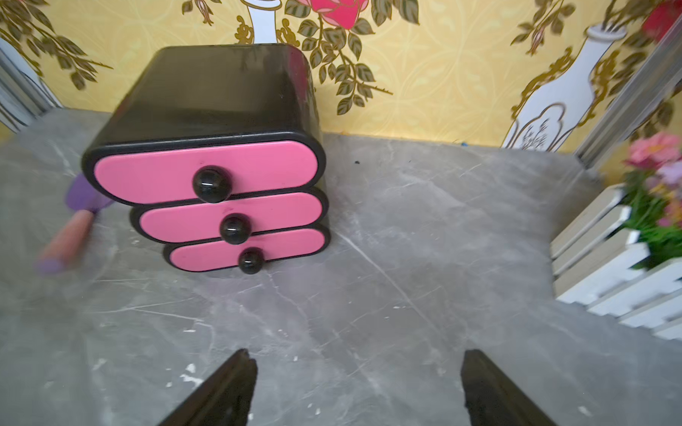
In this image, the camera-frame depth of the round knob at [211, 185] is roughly 21.9 cm.
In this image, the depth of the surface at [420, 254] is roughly 36.2 cm.
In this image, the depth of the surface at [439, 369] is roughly 27.2 cm.
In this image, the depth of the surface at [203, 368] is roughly 27.6 cm.
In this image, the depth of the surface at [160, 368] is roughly 27.7 cm.
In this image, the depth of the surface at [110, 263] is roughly 35.5 cm.
